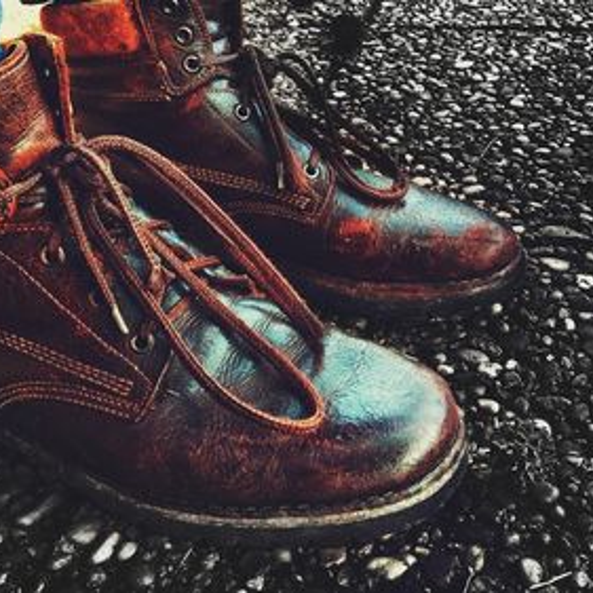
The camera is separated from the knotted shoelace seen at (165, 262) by 45.0 centimeters.
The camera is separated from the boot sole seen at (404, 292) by 54.8 centimeters.
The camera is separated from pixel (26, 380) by 45.2 centimeters.
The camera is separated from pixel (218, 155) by 52.0 centimeters.
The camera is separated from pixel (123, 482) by 45.2 centimeters.
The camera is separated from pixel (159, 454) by 44.3 centimeters.
